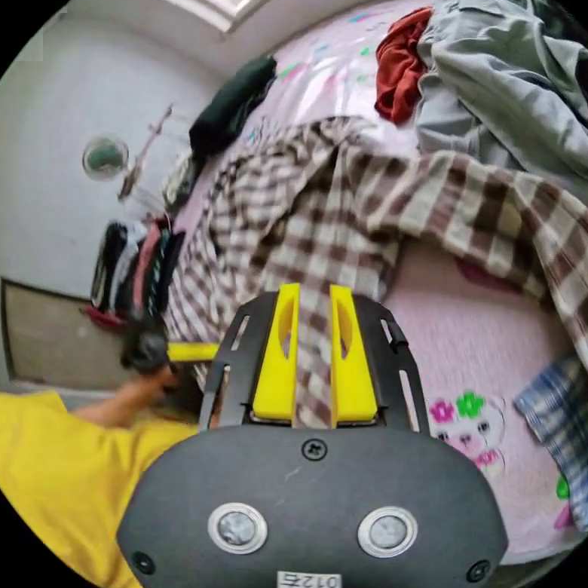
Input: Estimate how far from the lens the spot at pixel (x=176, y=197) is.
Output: 37.2 in.
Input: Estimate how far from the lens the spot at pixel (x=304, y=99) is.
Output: 17.6 in.
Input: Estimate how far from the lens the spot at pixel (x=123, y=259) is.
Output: 24.9 in.
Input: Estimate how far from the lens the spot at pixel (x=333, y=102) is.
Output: 14.4 in.
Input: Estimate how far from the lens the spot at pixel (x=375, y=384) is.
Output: 2.6 in.
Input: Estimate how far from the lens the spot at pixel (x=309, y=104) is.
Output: 16.8 in.
